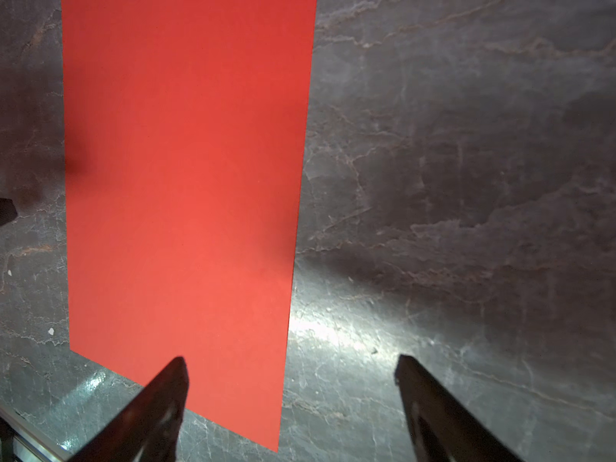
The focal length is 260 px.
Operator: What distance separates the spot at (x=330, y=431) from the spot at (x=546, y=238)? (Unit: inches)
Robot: 5.5 inches
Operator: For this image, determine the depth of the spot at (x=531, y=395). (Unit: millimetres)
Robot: 121 millimetres
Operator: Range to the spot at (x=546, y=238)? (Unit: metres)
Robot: 0.113 metres
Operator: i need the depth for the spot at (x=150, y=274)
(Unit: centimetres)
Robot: 18.3 centimetres
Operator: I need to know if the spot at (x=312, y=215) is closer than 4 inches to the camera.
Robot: no
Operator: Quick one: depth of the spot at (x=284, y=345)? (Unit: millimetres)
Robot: 155 millimetres
